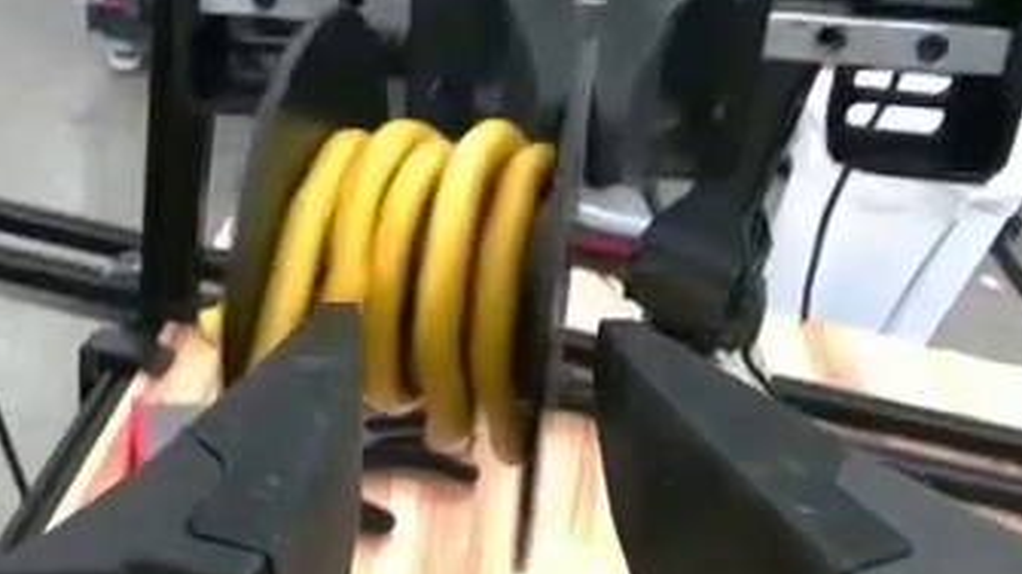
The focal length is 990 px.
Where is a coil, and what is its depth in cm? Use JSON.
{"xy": [404, 254], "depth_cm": 11.0}
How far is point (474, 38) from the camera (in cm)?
19.8
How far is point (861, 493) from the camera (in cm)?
6.7
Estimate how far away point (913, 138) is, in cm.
21.7
